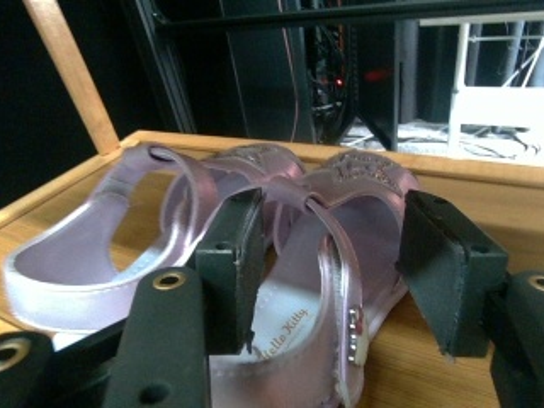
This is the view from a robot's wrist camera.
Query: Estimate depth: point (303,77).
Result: 58.7 in.
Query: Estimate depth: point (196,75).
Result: 50.2 in.
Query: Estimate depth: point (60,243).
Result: 5.7 in.
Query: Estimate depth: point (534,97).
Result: 52.9 in.
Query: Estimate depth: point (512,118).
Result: 55.7 in.
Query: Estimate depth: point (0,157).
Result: 13.5 in.
